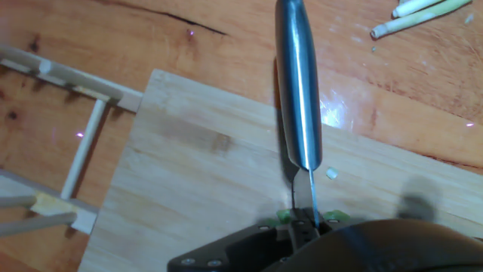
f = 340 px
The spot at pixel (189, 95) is 1.8 centimetres above the tabletop.
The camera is 30.5 centimetres above the tabletop.
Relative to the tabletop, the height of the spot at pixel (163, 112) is 1.8 centimetres.
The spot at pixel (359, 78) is 0.0 centimetres above the tabletop.
